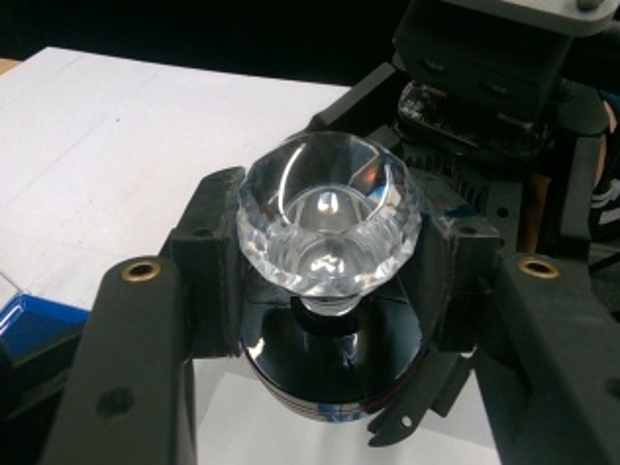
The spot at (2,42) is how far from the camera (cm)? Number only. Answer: 106.9
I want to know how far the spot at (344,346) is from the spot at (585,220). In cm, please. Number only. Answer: 7.8
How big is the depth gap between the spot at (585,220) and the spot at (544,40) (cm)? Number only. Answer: 2.3
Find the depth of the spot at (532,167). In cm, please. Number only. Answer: 13.7
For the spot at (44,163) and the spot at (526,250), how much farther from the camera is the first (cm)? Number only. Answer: 19.7
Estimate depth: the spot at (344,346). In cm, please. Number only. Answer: 10.3
